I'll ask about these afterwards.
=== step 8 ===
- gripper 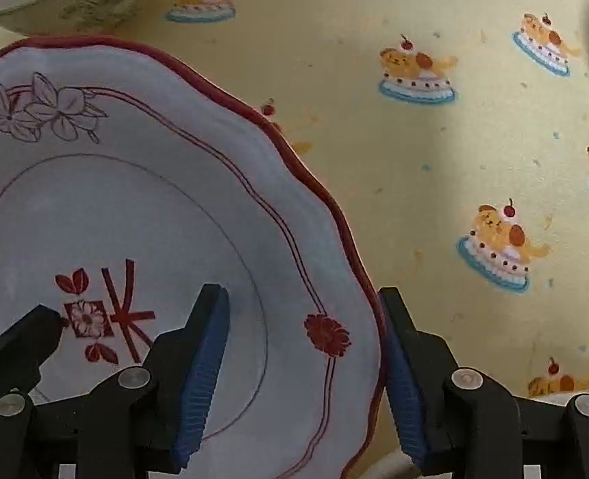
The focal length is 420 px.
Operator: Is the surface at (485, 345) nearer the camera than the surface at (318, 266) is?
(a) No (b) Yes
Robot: a
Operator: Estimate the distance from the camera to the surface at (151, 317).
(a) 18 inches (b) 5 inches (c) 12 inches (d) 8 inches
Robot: b
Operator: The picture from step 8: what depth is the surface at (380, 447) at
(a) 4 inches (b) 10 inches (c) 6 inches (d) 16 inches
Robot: c
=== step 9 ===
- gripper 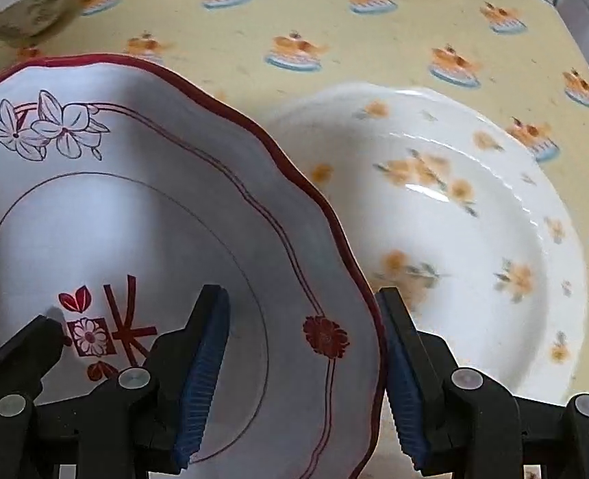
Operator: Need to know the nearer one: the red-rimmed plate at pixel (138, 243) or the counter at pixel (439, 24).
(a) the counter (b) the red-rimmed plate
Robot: b
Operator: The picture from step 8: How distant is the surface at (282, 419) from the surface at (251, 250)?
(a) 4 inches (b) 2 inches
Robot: b
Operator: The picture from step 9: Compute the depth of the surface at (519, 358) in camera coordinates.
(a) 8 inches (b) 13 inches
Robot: a
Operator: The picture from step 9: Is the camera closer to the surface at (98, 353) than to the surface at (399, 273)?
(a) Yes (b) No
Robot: a
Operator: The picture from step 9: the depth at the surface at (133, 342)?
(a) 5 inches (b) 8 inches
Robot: a
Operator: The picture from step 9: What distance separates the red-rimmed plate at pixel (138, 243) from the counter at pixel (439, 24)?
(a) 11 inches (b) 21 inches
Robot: a
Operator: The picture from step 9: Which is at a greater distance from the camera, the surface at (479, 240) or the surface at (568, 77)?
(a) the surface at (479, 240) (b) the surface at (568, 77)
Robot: b
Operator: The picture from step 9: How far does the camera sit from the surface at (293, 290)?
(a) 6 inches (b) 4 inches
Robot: b
